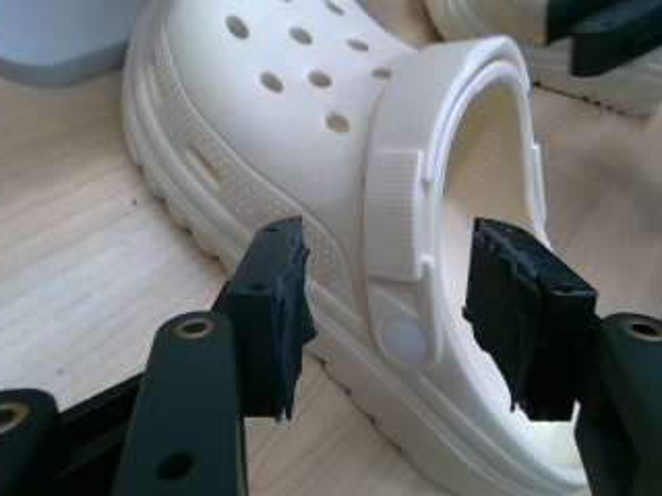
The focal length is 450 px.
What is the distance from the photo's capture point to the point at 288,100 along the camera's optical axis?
0.143m

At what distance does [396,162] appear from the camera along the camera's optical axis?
0.402 feet

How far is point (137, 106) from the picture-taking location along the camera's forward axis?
0.167m

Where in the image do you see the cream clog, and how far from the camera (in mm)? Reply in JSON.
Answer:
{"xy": [319, 133], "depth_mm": 139}

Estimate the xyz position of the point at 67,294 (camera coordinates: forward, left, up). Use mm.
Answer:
(157, 91, -16)

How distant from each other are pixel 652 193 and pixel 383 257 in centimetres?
33.3

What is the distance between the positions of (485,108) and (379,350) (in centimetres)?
9.5

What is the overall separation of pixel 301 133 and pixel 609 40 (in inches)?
5.11

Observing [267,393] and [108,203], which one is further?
[108,203]

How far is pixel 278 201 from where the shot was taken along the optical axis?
0.146 metres

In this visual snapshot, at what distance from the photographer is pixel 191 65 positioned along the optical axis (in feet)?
0.492

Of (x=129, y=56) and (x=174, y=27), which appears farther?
(x=129, y=56)

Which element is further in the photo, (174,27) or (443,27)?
(443,27)

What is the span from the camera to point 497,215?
18.9 cm

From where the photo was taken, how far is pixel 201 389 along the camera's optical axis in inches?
2.36

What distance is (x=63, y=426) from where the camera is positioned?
6.2 centimetres

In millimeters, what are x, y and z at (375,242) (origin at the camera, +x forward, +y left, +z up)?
(128, -13, 1)

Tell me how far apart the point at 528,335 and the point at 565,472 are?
113 millimetres
